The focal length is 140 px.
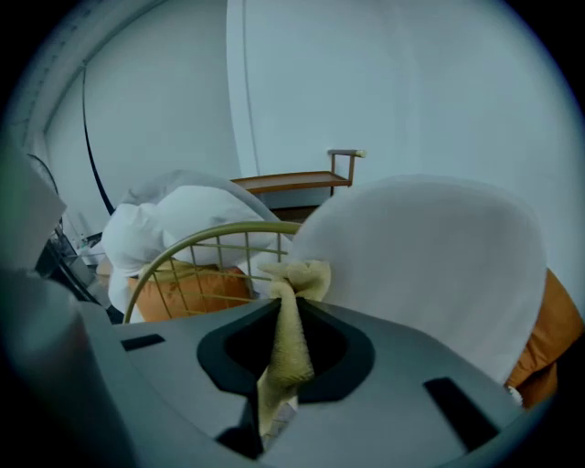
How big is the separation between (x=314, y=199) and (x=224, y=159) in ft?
2.269

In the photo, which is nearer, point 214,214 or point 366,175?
point 214,214

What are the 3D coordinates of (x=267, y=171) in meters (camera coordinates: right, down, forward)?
(-0.166, -0.366, 0.798)

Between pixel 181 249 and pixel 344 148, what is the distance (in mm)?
924

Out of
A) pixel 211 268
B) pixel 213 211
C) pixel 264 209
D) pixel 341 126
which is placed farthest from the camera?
pixel 341 126

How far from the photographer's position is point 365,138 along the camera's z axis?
71.6cm

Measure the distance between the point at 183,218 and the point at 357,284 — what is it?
1.008ft

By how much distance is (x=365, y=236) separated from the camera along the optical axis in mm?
120

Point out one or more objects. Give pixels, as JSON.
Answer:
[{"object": "pale yellow terry cloth", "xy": [290, 342]}]

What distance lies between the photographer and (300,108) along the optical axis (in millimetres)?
615

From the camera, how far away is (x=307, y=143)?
0.730 meters

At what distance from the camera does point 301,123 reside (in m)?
0.665

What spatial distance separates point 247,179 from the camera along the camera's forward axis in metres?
0.750

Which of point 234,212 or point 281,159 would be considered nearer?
point 234,212

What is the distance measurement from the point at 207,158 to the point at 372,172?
1.156 m

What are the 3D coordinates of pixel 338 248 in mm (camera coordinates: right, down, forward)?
(41, 16, 124)

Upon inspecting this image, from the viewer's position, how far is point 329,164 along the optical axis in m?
0.800

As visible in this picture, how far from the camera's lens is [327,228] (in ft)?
0.404
